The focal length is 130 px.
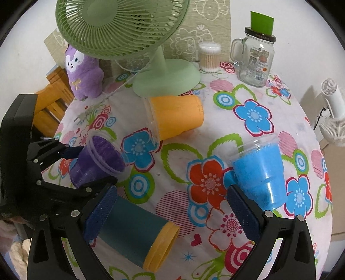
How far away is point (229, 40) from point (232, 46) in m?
0.076

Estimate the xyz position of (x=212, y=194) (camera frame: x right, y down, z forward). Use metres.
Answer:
(0.056, 0.063, 0.164)

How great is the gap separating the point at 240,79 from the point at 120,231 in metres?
0.377

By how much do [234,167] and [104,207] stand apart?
0.140m

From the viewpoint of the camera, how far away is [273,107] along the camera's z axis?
217 mm

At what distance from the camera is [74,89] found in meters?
0.300

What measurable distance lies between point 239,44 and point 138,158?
1.106 feet

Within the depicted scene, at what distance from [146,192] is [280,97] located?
1.193ft

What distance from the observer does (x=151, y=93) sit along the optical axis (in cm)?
27.4

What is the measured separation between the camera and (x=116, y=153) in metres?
0.169

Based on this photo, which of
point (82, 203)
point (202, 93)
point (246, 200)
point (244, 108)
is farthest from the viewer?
point (202, 93)

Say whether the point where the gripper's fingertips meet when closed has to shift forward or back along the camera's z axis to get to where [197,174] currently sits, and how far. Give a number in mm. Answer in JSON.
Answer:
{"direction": "forward", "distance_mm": 53}

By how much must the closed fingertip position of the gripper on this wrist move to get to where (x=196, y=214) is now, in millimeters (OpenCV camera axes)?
(31, 51, 26)

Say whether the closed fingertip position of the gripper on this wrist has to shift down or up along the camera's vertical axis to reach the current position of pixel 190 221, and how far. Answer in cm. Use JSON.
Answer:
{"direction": "down", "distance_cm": 5.9}

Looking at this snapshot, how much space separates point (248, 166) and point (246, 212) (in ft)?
0.208

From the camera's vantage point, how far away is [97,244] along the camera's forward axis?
0.145 meters

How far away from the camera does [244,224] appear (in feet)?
0.234

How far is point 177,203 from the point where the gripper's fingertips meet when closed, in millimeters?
54

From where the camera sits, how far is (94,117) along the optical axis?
28.8 centimetres

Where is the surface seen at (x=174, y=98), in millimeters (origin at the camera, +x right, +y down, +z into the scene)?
(5, -67, 177)

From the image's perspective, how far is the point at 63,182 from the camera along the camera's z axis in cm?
21.1

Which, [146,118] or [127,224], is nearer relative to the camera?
[127,224]

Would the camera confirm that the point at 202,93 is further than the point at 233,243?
Yes

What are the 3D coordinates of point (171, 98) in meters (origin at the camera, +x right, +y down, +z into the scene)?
(0.000, -0.067, 0.176)

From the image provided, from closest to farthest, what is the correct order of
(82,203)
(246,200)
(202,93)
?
(246,200)
(82,203)
(202,93)

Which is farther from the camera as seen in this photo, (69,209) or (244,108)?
(244,108)

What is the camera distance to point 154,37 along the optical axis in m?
0.148
